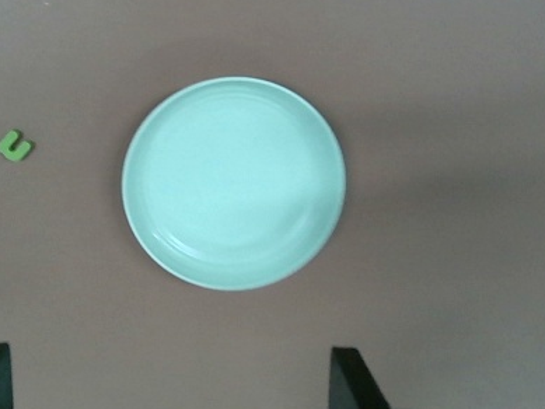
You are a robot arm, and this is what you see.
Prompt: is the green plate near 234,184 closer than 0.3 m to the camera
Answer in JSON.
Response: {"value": false}

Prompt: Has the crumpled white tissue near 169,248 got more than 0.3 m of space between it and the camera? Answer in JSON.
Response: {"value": null}

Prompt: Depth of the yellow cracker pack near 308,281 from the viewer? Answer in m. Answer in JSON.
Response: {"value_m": null}

